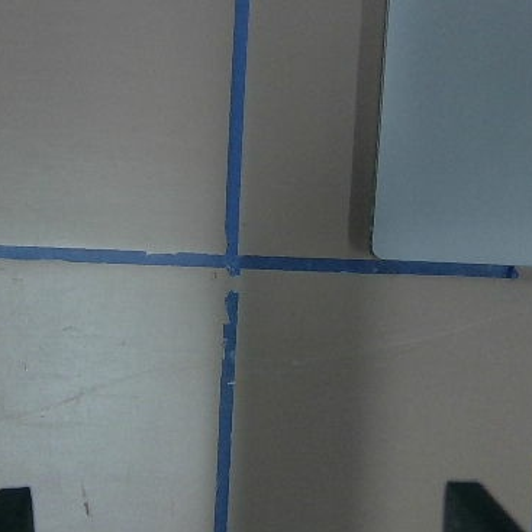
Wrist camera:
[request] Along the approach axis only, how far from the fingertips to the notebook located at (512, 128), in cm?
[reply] About 32 cm.
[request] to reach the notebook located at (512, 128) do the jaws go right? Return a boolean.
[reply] True
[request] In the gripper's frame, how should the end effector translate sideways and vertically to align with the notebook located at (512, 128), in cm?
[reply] Right by 22 cm and up by 11 cm.
